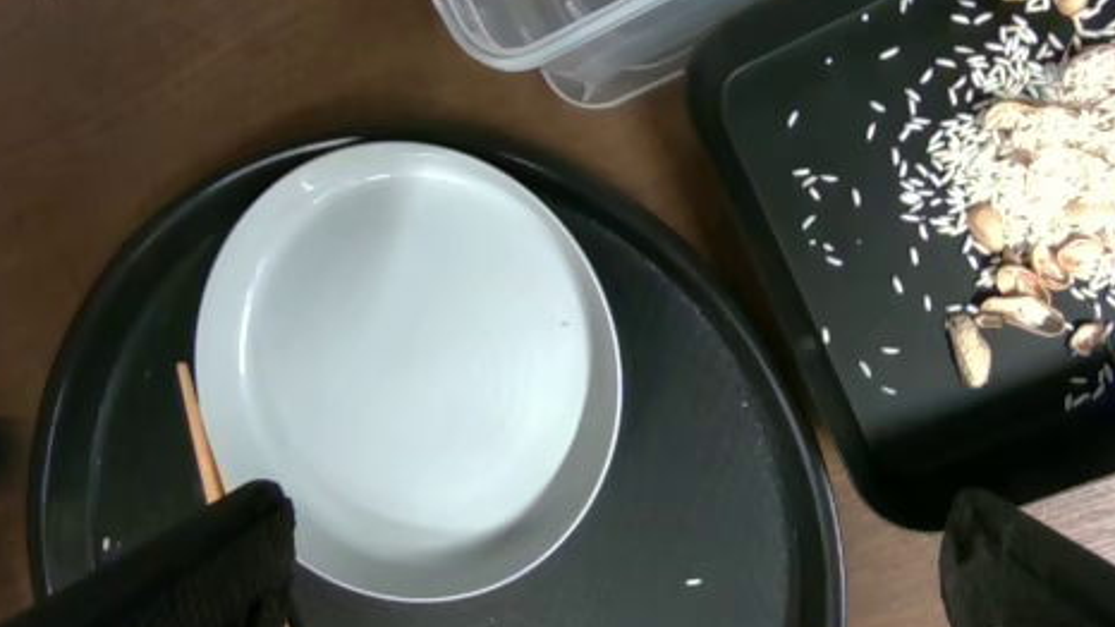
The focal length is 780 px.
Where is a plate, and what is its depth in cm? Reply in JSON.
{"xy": [410, 350], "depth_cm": 33.0}
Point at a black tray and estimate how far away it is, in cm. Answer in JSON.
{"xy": [711, 508], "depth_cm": 30.6}
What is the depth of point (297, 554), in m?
0.33
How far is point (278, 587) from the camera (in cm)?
9.2
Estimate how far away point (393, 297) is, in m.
0.33
